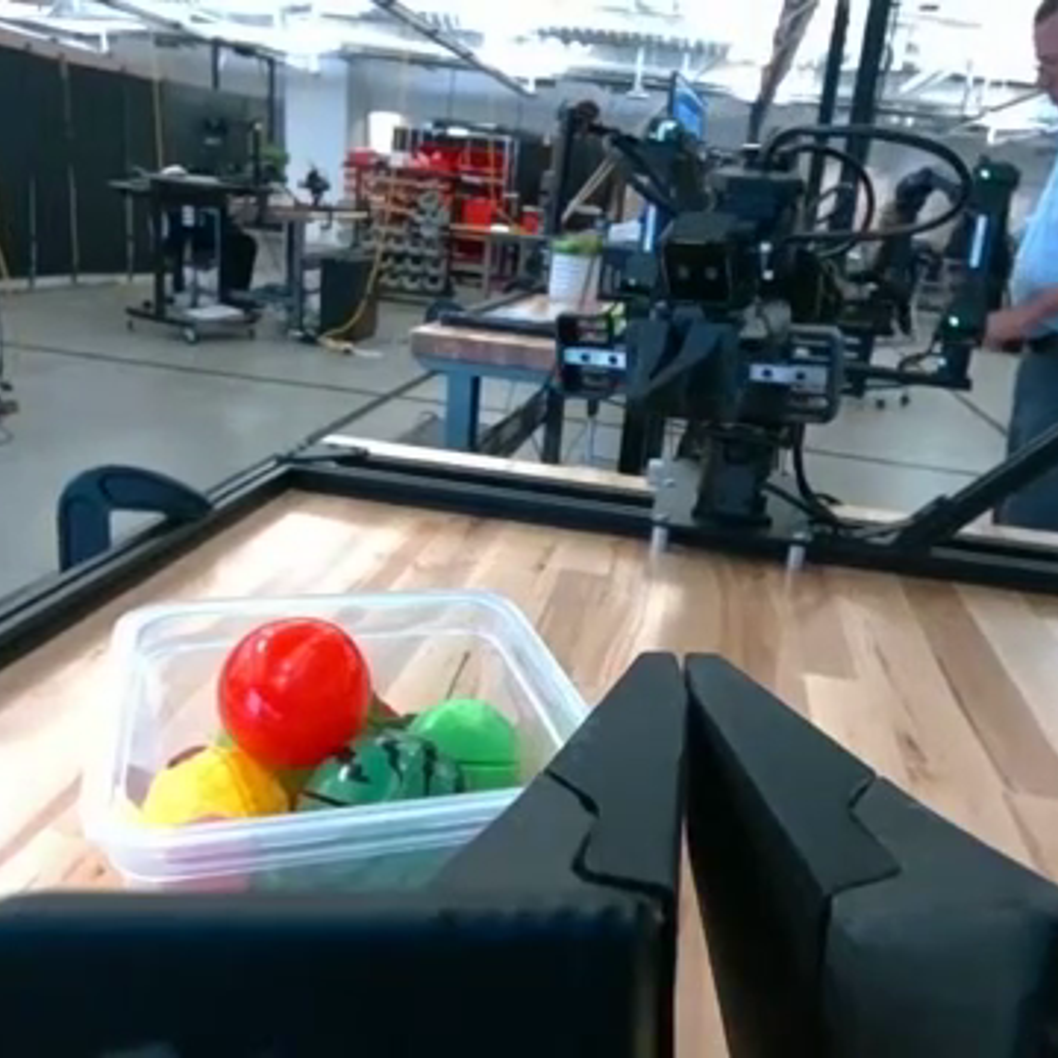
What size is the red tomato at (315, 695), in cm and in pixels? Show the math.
Real size ~ 5.2 cm
Endpoints: (218, 695), (371, 695)
Size in the image = 371 - 218 = 153 px
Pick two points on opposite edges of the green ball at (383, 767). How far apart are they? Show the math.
Real size ~ 4.8 cm
Endpoints: (309, 776), (452, 759)
Size in the image = sqrt((452 - 309)**2 + (776 - 759)**2) = 144 px
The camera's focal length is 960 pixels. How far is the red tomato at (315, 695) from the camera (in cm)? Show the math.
Depth = focal length * real size / size in the image = 960 * 5.2 / 153 = 32.6 cm
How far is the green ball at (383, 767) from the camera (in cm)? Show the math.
Depth = focal length * real size / size in the image = 960 * 4.8 / 144 = 32.0 cm
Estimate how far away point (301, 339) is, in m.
5.299
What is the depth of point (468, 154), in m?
4.585
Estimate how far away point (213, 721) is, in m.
0.388
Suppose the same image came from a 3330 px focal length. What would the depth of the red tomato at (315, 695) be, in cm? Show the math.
Depth = focal length * real size / size in the image = 3330 * 5.2 / 153 = 113.2 cm
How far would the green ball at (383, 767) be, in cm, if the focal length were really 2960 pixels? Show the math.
Depth = focal length * real size / size in the image = 2960 * 4.8 / 144 = 98.7 cm
